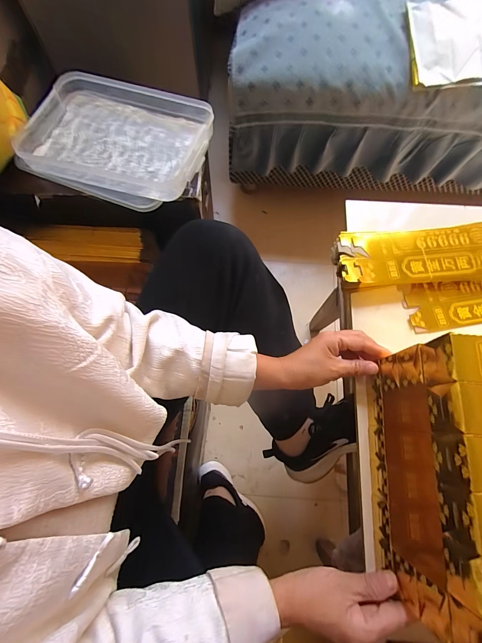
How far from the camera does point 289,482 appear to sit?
813 millimetres

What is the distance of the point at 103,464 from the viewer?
260mm

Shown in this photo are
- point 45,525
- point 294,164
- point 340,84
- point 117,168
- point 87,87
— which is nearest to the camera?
point 45,525

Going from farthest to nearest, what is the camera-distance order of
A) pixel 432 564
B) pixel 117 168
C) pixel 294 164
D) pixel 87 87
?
1. pixel 294 164
2. pixel 87 87
3. pixel 117 168
4. pixel 432 564

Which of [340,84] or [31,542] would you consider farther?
[340,84]

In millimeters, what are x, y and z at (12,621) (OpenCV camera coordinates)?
(-144, 191, 162)

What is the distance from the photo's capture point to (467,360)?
0.24 meters

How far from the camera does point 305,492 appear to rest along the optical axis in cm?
80.4

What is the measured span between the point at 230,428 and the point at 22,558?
730 mm

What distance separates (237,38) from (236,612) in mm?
1187

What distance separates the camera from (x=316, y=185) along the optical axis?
1052 mm

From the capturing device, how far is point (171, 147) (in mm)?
556

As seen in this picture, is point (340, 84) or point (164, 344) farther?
point (340, 84)

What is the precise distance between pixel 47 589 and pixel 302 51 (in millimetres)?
1064

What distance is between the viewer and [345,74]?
2.496 ft

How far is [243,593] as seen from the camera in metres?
0.29

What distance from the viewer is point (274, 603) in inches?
11.13

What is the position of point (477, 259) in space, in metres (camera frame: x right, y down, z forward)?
(0.366, -0.091, 0.439)

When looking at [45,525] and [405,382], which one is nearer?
[45,525]

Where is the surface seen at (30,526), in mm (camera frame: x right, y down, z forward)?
(-151, 148, 189)

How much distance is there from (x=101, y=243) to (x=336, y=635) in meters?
0.70

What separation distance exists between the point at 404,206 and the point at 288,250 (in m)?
0.68

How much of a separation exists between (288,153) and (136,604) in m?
1.11
